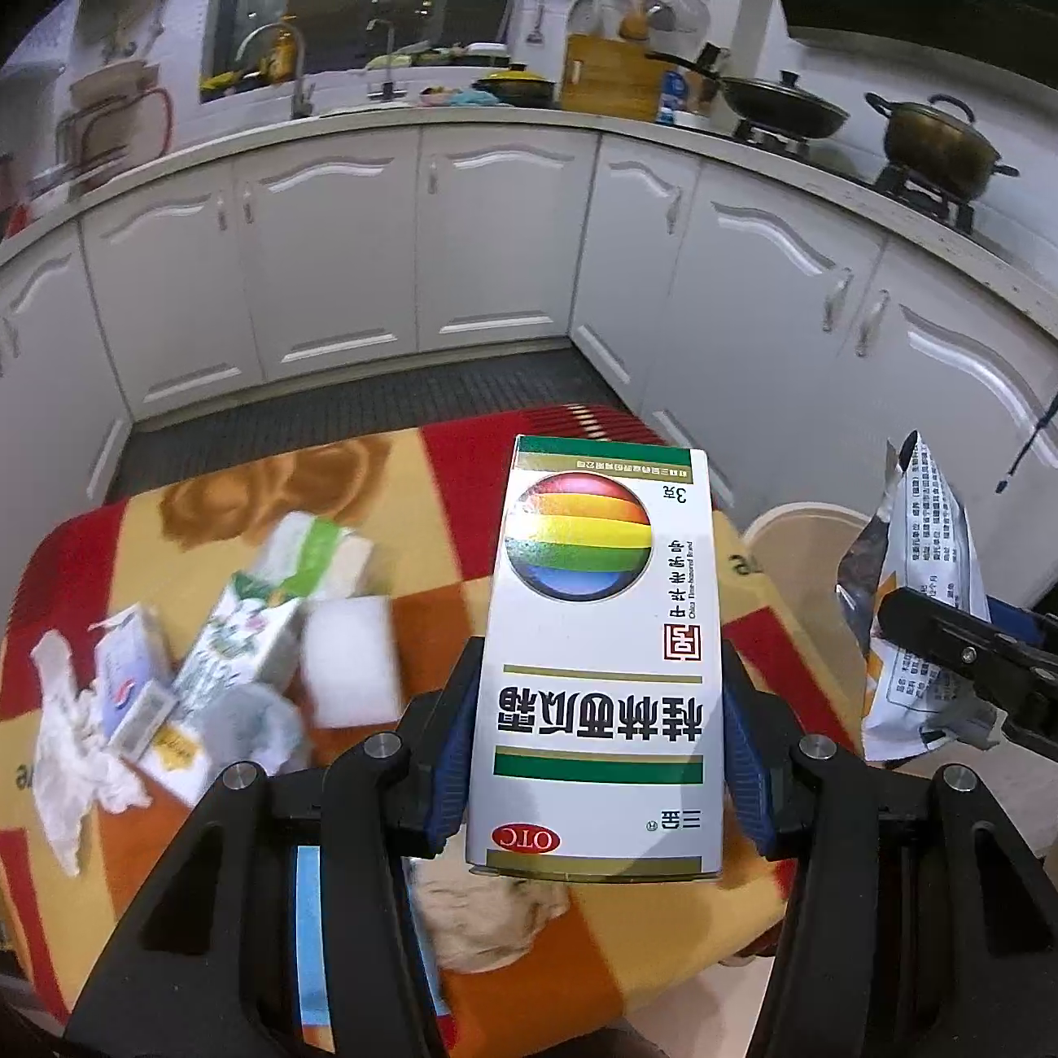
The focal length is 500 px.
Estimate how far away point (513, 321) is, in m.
1.369
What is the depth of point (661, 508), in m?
0.119
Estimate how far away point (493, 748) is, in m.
0.091
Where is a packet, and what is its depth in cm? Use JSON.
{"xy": [598, 721], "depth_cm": 9.5}
